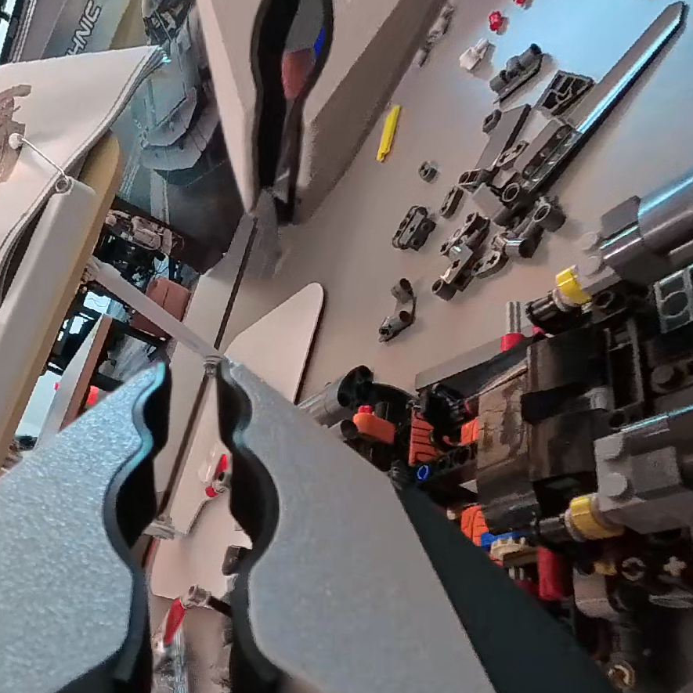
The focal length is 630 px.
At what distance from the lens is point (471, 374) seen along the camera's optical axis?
9.73 inches

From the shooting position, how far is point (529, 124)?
1.060 feet

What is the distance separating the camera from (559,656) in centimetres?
7.4

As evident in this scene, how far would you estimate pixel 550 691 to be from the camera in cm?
6.9

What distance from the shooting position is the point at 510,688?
6.9cm

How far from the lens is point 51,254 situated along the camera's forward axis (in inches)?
13.94

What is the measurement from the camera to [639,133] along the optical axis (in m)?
0.26

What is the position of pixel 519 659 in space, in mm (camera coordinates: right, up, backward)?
(18, -36, -72)

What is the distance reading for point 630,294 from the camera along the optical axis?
165 millimetres

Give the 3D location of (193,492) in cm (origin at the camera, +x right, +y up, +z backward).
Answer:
(-12.0, -11.5, -45.8)

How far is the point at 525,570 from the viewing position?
0.17 m
